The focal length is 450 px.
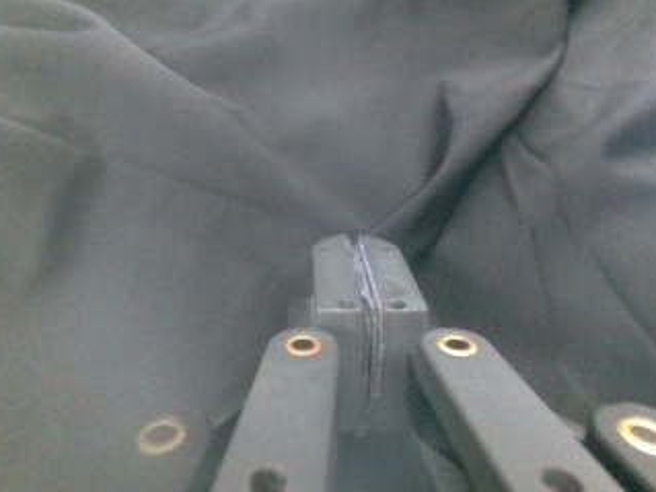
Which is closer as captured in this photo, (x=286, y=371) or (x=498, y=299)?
(x=286, y=371)

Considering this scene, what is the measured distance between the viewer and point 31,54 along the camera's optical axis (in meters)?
0.16

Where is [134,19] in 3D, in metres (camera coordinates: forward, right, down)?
(0.180, -0.080, -0.093)

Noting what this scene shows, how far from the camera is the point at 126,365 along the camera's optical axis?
0.415 ft

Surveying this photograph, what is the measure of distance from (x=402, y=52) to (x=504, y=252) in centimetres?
8.9

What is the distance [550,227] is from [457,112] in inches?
2.20

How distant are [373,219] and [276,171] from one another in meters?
0.04

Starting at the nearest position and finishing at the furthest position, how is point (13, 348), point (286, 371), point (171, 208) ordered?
point (286, 371) < point (13, 348) < point (171, 208)

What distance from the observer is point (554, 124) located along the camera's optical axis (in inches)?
5.86

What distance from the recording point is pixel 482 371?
0.07 metres

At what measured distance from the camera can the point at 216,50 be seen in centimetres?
16.6

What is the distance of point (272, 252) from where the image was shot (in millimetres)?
154

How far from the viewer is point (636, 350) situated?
10.5 cm

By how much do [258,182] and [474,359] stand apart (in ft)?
0.34

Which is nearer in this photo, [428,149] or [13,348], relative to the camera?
[13,348]

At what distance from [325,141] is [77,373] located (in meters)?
0.11

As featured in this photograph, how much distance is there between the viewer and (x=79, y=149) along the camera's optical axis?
6.22 inches

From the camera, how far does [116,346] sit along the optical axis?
12.9 centimetres

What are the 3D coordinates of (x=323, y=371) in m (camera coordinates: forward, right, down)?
(0.065, -0.001, 0.018)

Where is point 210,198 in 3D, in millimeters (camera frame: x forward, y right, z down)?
(156, -41, -17)

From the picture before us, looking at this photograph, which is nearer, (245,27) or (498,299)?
(498,299)

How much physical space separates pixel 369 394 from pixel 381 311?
0.053 ft

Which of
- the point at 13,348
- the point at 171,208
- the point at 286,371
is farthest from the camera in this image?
the point at 171,208
